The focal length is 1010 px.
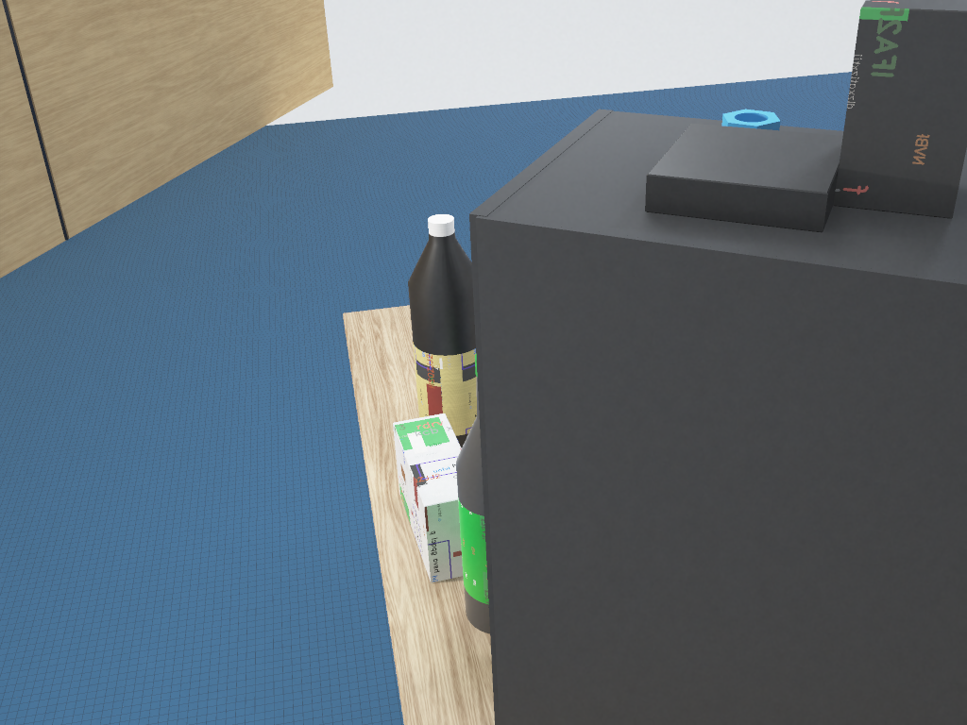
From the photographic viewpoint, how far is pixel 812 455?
0.64 metres

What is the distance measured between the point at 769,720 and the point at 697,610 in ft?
0.35

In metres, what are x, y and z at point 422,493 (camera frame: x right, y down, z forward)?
(-0.064, 0.136, 1.058)

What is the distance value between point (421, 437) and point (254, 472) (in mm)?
1711

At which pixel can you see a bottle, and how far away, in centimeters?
(444, 328), 118.9 centimeters

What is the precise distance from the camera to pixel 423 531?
3.535 ft

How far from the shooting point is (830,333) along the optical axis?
1.955 ft

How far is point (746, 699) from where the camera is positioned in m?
0.76

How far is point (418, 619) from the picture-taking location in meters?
1.04

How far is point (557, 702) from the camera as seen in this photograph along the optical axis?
85.4 cm

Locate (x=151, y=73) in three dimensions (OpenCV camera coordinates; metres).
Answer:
(-1.521, -1.326, 4.647)

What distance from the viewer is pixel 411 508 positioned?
3.757ft

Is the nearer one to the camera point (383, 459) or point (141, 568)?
point (383, 459)

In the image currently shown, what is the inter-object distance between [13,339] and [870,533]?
3.41m

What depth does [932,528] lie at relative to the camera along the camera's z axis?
62.7cm

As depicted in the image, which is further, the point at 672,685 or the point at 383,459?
the point at 383,459

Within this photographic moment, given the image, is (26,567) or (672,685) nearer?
(672,685)

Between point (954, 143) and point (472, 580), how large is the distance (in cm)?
59.9
